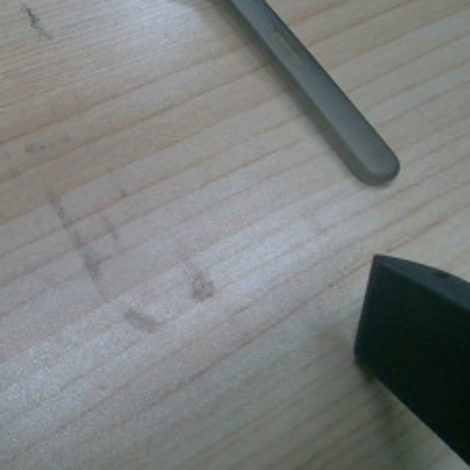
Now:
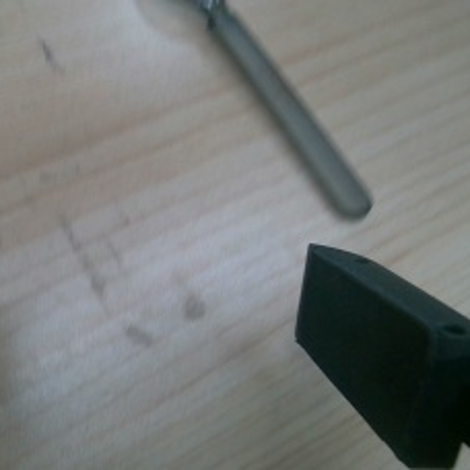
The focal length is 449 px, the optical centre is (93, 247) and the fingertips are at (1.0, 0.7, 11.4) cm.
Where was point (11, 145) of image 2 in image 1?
out of view
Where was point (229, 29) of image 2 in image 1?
out of view
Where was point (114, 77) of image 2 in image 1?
[106, 42]
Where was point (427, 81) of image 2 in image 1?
[451, 36]
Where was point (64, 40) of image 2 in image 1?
[50, 5]
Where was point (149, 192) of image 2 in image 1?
[148, 162]
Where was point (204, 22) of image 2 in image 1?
out of view
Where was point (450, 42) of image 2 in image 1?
out of view
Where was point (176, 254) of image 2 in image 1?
[180, 228]
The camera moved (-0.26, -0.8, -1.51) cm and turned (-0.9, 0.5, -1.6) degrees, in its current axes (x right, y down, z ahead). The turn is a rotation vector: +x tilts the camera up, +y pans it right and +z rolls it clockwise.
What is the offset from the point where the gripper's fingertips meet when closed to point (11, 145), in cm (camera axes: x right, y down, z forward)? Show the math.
Match in image 1: out of view, so can't triangulate
Estimated depth ≈ 14.3 cm
Right of the camera = (x - centre x) · depth / focal length = (11 - 93) · 14.3 / 449 = -2.6 cm
Down from the camera = (y - centre y) · depth / focal length = (145 - 247) · 14.3 / 449 = -3.2 cm
Offset = (right, down, depth) - fingertips = (-2.6, -3.2, 14.3) - (1.0, 0.7, 11.4) = (-3.6, -3.9, 2.9) cm
Between the fingers? no
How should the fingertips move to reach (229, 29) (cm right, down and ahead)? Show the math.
Match in image 1: out of view, so can't triangulate
Estimated depth ≈ 16.3 cm
Right of the camera = (x - centre x) · depth / focal length = (229 - 93) · 16.3 / 449 = 4.9 cm
Down from the camera = (y - centre y) · depth / focal length = (29 - 247) · 16.3 / 449 = -7.9 cm
Offset = (right, down, depth) - fingertips = (4.9, -7.9, 16.3) - (1.0, 0.7, 11.4) = (3.9, -8.6, 4.9) cm
Between the fingers? no
